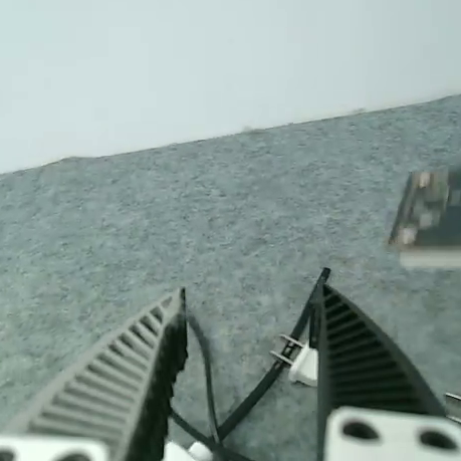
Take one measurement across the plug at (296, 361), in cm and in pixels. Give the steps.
Physical span ≈ 2.1 cm
Opposite edges: (289, 379), (304, 344)
Span in the image = √((304 − 289)² + (379 − 344)²) = 38 px
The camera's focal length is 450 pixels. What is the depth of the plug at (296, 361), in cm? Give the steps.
Depth = focal length × physical span / span in the image = 450 × 2.1 / 38 = 24.9 cm
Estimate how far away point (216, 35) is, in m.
0.411
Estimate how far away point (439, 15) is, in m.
0.434
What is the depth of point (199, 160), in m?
0.432
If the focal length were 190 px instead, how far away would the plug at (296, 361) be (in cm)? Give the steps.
Depth = focal length × physical span / span in the image = 190 × 2.1 / 38 = 10.5 cm
